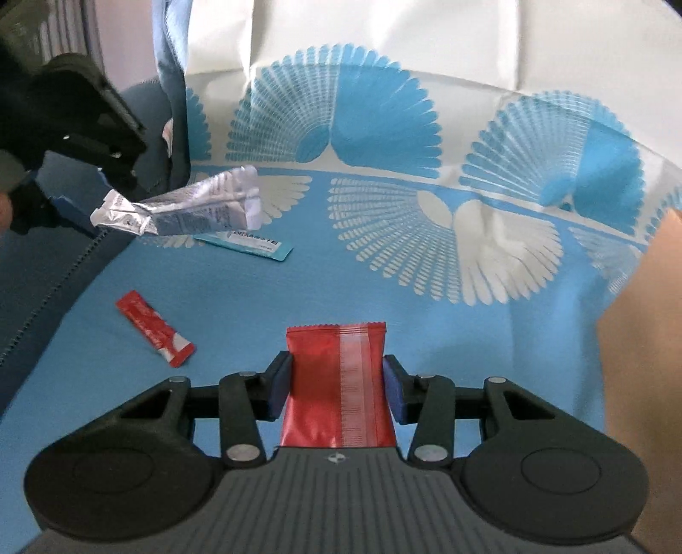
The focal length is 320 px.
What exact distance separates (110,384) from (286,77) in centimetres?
37.6

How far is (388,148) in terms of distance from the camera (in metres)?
0.353

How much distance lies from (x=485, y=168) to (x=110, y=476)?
40.5cm

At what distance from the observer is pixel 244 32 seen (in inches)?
11.64

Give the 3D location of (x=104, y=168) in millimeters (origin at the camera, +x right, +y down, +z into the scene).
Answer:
(-140, -70, 144)

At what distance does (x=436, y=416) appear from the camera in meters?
0.070

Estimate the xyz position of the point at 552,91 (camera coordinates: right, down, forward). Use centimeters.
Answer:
(24.7, -22.3, 25.2)

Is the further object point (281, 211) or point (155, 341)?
point (281, 211)

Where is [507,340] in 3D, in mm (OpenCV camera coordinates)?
(133, 43, 223)

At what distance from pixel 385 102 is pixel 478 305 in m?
0.247

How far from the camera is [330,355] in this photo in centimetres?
12.6

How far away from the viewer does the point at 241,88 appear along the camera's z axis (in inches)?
13.45

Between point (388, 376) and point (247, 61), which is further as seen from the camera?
point (247, 61)

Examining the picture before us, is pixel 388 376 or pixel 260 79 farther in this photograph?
pixel 260 79

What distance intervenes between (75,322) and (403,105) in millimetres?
430

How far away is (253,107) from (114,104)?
0.267 m

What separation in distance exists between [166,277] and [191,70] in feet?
0.963

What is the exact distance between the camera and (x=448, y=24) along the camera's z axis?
24.8cm

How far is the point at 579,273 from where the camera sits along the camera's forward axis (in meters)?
0.263

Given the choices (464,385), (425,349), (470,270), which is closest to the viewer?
(464,385)

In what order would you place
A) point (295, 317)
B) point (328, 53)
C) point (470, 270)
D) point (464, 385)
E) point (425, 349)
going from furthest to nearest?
1. point (328, 53)
2. point (470, 270)
3. point (295, 317)
4. point (425, 349)
5. point (464, 385)

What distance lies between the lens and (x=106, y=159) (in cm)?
13.9

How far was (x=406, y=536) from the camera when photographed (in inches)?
1.39
